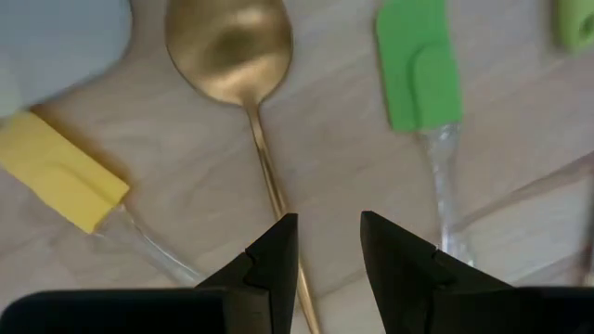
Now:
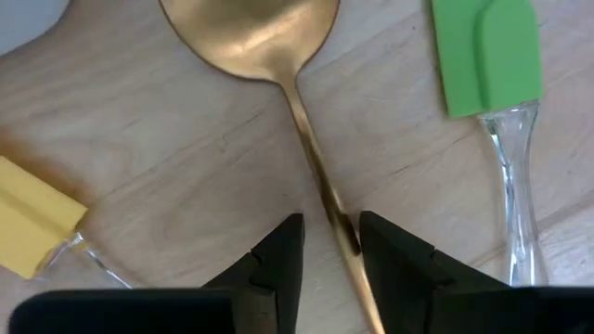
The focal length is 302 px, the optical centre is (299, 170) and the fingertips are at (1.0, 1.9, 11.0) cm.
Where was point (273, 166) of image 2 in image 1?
[249, 168]
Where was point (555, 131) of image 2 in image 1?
[474, 146]
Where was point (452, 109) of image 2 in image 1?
[395, 126]
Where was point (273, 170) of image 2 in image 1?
[250, 170]
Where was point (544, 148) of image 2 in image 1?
[467, 160]
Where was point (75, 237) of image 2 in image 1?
[121, 206]
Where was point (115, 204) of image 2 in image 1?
[148, 185]
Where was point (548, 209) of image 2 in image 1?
[473, 206]
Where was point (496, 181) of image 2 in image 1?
[432, 183]
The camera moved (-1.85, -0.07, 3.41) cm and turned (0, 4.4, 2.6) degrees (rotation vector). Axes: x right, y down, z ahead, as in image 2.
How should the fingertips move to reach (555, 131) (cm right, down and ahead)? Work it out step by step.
Same point in image 1: (474, 146)
Lens distortion: small
Corrected for the turn = (474, 146) rotated by (0, -4.4, -2.6) degrees = (443, 140)
Parallax in x = 443 − 555 = -112 px
Pixels from centre = 443 − 299 = 144 px
Depth = (focal length × move right − pixels from centre × move ahead) / parallax = (302 × (-1.85) − 144 × 3.41) / (-112) = (-558.7 − 491.04) / (-112) = -1049.74 / (-112) = 9.4 cm
Right of the camera = (x − centre x) × depth / focal length = (555 − 299) × 9.4 / 302 = 8.0 cm
Down from the camera = (y − centre y) × depth / focal length = (131 − 170) × 9.4 / 302 = -1.2 cm
Offset = (right, down, depth) − fingertips = (8.0, -1.2, 9.4) − (1.0, 1.9, 11.0) = (7.0, -3.1, -1.6) cm
Between the fingers? no
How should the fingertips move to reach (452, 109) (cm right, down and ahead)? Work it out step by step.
Same point in image 1: (395, 126)
Lens distortion: small
Corrected for the turn = (395, 126) rotated by (0, -4.4, -2.6) degrees = (368, 123)
Parallax in x = 368 − 452 = -84 px
Pixels from centre = 368 − 299 = 69 px
Depth = (focal length × move right − pixels from centre × move ahead) / parallax = (302 × (-1.85) − 69 × 3.41) / (-84) = (-558.7 − 235.29) / (-84) = -793.99 / (-84) = 9.5 cm
Right of the camera = (x − centre x) × depth / focal length = (452 − 299) × 9.5 / 302 = 4.8 cm
Down from the camera = (y − centre y) × depth / focal length = (109 − 170) × 9.5 / 302 = -1.9 cm
Offset = (right, down, depth) − fingertips = (4.8, -1.9, 9.5) − (1.0, 1.9, 11.0) = (3.8, -3.8, -1.5) cm
Between the fingers? no
